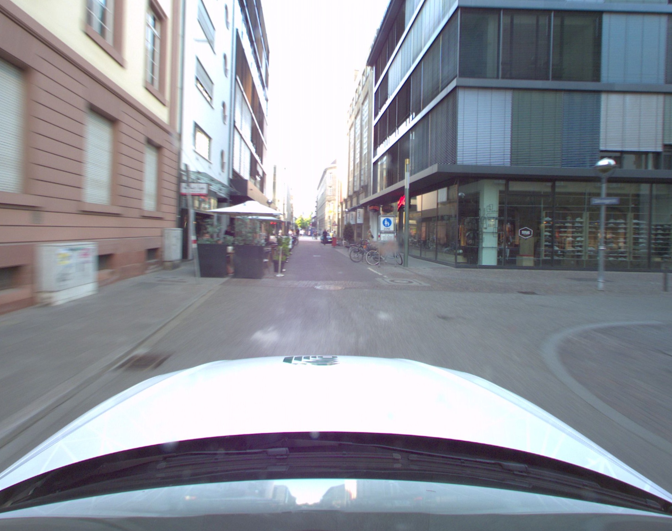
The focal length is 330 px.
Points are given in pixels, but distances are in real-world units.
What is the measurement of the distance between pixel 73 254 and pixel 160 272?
4.46 metres

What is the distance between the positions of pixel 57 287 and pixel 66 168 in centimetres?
234

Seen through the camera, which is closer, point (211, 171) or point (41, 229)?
point (41, 229)

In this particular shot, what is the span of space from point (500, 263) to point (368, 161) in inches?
830

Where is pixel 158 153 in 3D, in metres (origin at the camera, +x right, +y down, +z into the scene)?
(-6.02, -3.70, 10.35)

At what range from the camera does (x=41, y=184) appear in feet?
17.6

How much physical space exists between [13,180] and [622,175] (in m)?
19.2

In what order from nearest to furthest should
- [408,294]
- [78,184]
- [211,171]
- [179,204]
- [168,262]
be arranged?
[78,184] < [408,294] < [168,262] < [179,204] < [211,171]

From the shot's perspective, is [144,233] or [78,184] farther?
[144,233]

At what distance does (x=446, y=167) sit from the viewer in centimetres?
1323

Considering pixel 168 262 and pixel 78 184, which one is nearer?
pixel 78 184

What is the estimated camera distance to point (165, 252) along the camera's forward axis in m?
10.8

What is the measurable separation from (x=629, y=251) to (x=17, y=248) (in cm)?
2040

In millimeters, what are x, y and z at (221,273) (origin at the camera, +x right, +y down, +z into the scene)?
(-3492, 223, 9812)

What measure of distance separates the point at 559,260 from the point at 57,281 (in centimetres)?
1959

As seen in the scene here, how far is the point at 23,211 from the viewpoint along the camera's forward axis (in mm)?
5076

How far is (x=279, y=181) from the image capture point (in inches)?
2965

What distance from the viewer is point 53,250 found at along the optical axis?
5496 millimetres

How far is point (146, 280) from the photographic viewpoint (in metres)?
8.65

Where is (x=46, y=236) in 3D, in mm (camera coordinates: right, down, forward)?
(-5375, -517, 5644)

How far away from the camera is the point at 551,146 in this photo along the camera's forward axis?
14.2 m

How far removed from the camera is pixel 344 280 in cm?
1058

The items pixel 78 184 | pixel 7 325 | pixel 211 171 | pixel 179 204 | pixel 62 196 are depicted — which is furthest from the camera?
pixel 211 171
